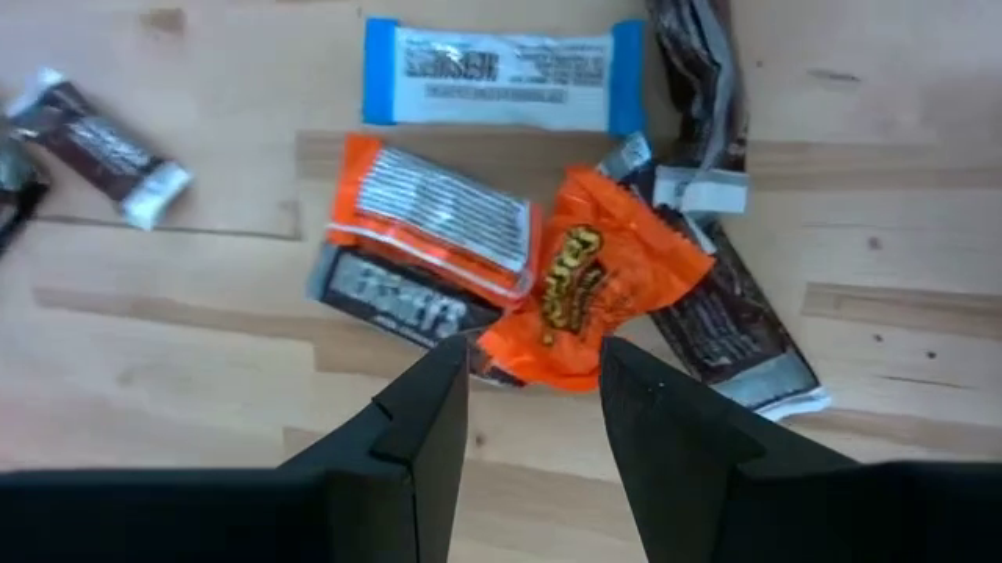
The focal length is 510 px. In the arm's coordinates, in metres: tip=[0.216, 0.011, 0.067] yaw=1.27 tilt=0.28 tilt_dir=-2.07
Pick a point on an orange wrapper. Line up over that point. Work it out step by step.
Orange wrapper: pixel (587, 290)
Where the gripper would land: (578, 291)
Error right in the picture ≈ 0.003 m
Error up in the picture ≈ 0.001 m
Picture right, in the arm's axes = (cos(yaw), sin(yaw)) = (cos(1.27), sin(1.27)) = (0.296, 0.955)
Picture up, in the arm's axes = (-sin(yaw), cos(yaw)) = (-0.955, 0.296)
Move = error right × picture right + error up × picture up = 0.003 × (0.296, 0.955) + 0.001 × (-0.955, 0.296) = (0.000, 0.003) m
Target = tip + move = (0.216, 0.011) + (0.000, 0.003) = (0.216, 0.014) m
Distance to move = √(0.000² + 0.003²) = 0.003 m
Lined up before the move (within 0.02 m)? 0.003 < 0.02, so yes
